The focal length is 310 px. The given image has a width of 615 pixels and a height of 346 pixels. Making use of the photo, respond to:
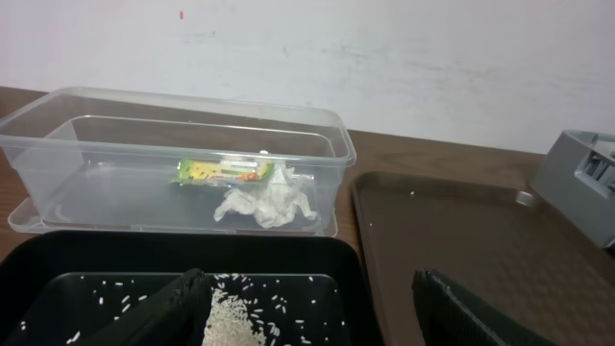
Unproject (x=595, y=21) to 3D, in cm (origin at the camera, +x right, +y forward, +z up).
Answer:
(48.4, 52.6, 25.8)

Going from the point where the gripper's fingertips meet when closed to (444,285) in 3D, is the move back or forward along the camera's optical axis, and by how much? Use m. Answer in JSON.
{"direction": "back", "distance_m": 0.021}

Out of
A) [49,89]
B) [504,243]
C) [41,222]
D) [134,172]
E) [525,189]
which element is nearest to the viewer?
[134,172]

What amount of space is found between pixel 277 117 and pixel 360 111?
0.258 m

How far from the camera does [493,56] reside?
55.0 centimetres

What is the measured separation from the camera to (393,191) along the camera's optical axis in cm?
44.7

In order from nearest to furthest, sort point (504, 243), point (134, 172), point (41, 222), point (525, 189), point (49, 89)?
point (134, 172) → point (41, 222) → point (504, 243) → point (525, 189) → point (49, 89)

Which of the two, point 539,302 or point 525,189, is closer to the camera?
point 539,302

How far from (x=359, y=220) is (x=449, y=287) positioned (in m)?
0.296

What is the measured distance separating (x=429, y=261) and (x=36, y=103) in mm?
434

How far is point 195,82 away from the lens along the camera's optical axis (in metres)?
0.560

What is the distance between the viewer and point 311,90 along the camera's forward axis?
57.5 centimetres

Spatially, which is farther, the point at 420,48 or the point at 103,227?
the point at 420,48

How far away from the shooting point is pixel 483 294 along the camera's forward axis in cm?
31.0

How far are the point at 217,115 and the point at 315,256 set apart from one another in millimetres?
211

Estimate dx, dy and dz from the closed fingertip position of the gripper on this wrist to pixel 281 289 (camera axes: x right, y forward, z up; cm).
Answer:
(-2.5, 18.6, -7.1)

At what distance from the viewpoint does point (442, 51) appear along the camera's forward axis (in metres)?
0.544

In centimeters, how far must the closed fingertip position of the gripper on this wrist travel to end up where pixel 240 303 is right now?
19.4

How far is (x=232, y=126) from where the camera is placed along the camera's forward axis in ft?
1.281

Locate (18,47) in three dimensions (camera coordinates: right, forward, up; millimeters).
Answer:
(-491, 521, 212)

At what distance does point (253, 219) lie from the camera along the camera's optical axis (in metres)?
0.328

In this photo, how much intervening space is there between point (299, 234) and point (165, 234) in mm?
134

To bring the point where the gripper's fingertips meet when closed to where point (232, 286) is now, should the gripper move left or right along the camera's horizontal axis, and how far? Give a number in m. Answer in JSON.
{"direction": "left", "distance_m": 0.068}

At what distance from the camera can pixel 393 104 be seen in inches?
23.32

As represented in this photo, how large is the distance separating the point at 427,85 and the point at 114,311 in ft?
1.859

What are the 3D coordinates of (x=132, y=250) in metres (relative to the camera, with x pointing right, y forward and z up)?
(-0.155, 0.269, -0.067)

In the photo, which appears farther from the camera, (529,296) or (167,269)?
(529,296)
